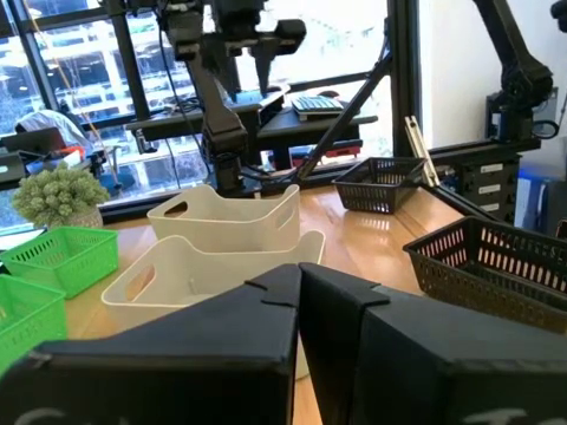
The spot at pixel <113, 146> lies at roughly 3.0 m from the camera.
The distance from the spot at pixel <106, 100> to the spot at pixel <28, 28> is 0.8 m.
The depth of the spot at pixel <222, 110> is 0.8 m.
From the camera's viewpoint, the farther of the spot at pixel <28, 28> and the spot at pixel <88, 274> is the spot at pixel <28, 28>.
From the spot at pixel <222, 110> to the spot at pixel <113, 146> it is 2.6 m.
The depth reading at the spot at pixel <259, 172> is 0.9 m.
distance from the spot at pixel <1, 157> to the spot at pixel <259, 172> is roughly 2.1 m
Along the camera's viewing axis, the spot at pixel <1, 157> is 2.2 m out.
